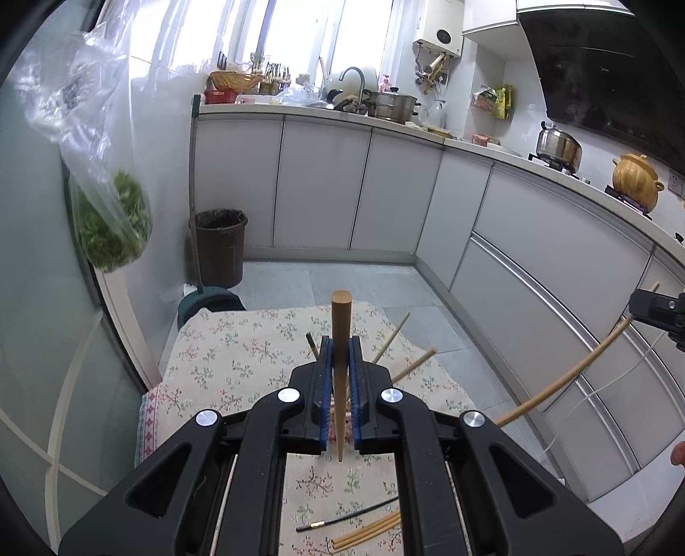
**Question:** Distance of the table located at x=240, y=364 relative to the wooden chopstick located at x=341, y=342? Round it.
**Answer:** approx. 44 cm

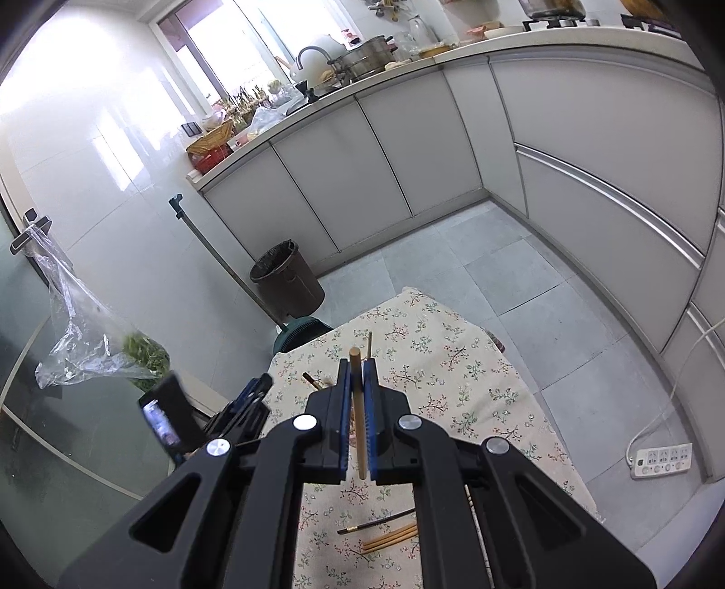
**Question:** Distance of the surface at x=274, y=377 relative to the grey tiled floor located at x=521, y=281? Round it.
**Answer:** approx. 87 cm

